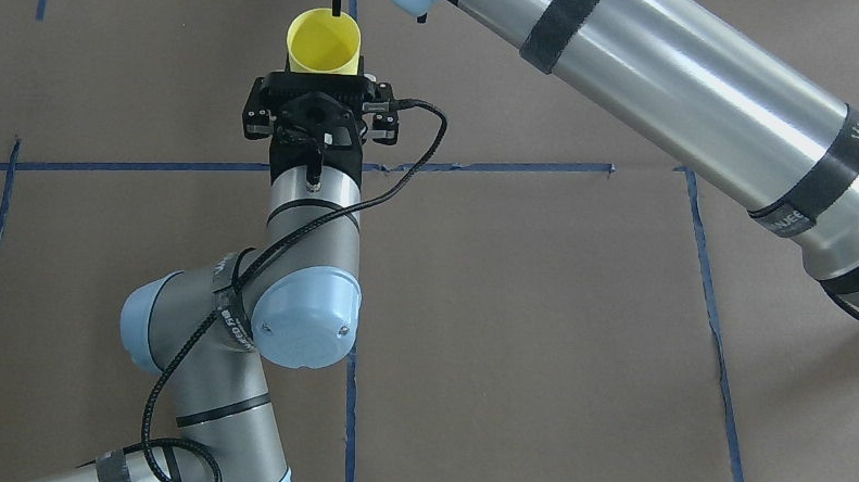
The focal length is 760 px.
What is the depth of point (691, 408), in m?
0.798
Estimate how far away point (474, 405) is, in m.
0.800
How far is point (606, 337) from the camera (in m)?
0.828
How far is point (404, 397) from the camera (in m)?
0.801
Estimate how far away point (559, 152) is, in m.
0.905
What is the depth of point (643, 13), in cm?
40.9
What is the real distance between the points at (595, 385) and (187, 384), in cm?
44.8
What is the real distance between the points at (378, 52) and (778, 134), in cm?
62.0
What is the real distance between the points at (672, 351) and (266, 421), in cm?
47.1
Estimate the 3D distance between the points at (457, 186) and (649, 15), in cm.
48.8
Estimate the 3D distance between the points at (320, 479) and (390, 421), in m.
0.092
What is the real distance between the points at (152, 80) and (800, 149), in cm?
74.7
